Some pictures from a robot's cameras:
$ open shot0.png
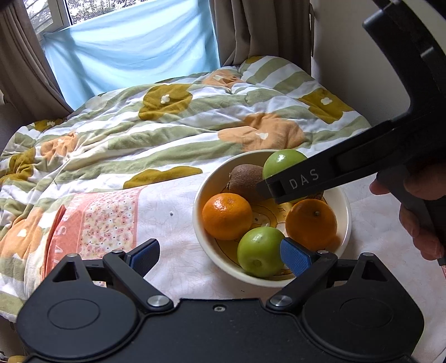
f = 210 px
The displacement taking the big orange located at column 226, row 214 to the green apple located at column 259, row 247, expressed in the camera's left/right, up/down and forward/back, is 0.03 meters right, 0.03 meters down and 0.03 meters back.
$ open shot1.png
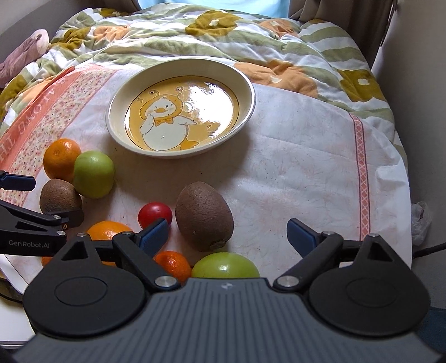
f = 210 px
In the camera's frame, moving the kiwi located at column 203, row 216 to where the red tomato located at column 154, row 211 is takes 0.05 meters left, 0.00 meters up and 0.01 meters forward.
